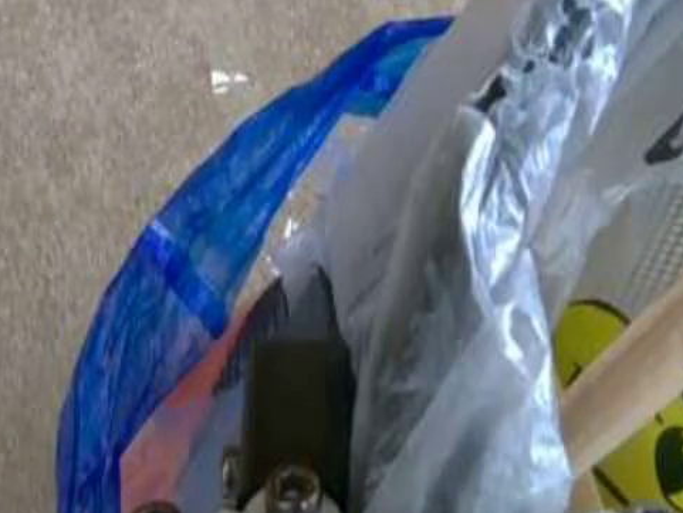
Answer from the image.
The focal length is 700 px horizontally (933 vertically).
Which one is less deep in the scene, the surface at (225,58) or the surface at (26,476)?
Closer: the surface at (26,476)

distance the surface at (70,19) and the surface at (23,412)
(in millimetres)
Estimated: 191 millimetres.

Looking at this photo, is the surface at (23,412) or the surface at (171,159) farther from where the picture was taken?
That would be the surface at (171,159).

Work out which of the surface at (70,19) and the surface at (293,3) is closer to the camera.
That would be the surface at (70,19).

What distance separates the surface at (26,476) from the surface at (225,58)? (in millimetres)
Close to 254 millimetres.

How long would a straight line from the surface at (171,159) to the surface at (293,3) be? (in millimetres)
~159 millimetres

